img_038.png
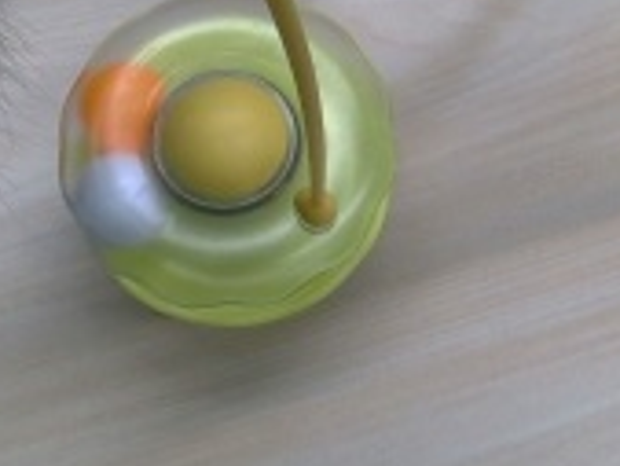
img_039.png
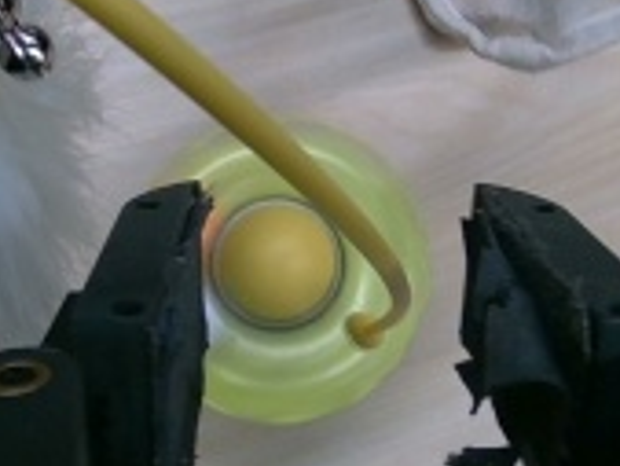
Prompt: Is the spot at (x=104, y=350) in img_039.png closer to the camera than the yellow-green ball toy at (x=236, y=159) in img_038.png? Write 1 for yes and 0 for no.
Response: 1

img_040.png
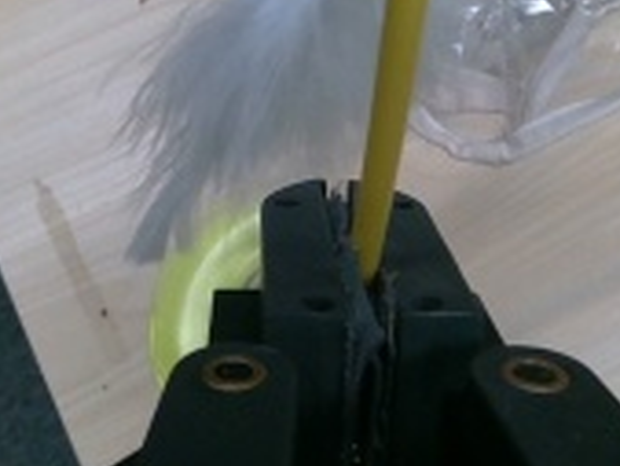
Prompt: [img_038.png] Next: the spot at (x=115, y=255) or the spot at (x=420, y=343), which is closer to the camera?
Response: The spot at (x=115, y=255)

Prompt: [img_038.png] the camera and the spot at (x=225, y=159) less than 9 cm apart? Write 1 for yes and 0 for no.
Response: 0

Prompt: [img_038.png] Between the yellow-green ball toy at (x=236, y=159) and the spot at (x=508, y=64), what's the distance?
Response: Around 12.9 cm

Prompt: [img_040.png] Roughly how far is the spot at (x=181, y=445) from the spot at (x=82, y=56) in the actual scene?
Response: Around 32.9 cm

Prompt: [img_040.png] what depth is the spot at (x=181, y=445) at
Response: Around 6.5 cm

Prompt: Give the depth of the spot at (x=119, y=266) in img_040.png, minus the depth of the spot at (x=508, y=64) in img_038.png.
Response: 7.0 cm

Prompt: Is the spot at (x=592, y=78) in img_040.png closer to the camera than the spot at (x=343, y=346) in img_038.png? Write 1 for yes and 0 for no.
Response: 0

